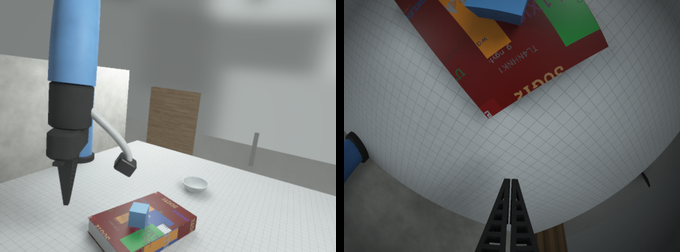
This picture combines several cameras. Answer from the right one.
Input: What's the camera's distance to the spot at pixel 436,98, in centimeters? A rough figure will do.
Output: Roughly 15 cm.
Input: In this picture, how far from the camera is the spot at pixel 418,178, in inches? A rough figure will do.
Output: That's 9 in.
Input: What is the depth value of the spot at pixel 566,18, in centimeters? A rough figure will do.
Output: I'd say 8 cm.
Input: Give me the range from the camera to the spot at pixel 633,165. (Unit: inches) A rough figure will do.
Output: Its depth is about 8 in.
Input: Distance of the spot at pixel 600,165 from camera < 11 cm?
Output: No.
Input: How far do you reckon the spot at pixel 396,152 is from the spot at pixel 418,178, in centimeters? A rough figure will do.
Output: Straight line: 7 cm.
